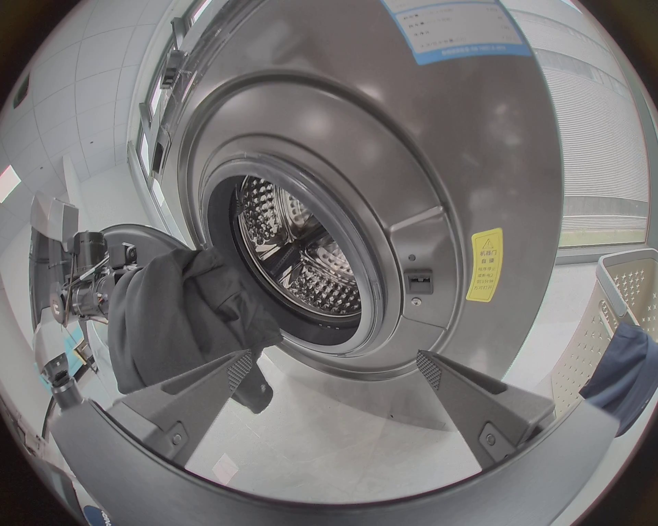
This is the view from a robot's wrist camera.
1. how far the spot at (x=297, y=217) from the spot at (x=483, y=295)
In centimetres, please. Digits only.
54.0
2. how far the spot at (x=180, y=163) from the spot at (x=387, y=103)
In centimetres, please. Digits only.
30.5
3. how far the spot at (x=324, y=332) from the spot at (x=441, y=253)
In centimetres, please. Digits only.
26.4
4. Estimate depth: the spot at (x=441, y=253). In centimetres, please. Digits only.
10.9
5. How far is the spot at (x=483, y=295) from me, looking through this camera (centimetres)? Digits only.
10.1
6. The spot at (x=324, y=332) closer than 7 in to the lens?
no
